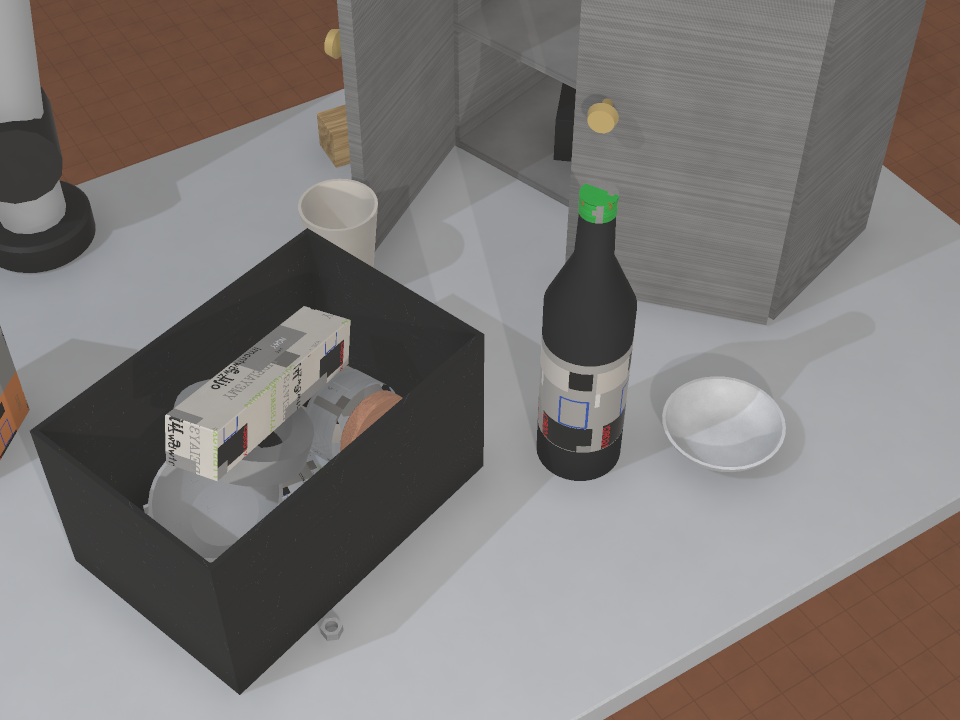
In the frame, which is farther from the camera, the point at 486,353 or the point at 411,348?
the point at 486,353

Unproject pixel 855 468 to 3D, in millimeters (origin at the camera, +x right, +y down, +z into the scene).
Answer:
(336, 97, 1280)

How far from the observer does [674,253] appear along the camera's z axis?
1.36m

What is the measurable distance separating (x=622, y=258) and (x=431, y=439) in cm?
32.2

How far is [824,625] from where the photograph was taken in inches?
84.37

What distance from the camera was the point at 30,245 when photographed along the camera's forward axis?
1.43m

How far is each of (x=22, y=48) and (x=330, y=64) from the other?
184.6 centimetres

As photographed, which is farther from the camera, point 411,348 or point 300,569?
point 411,348

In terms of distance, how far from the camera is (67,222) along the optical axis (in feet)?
4.76

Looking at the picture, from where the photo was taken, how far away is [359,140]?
1352 millimetres

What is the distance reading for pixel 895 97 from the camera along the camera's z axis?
4.473 feet

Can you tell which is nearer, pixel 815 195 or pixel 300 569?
pixel 300 569

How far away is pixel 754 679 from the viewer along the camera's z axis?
208.1 cm

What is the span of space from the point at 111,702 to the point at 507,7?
799 millimetres

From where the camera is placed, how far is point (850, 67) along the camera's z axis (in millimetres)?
1229

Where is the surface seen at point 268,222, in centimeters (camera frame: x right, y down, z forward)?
(-22.2, -14.4, 150.4)

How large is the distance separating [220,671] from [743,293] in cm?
60.7
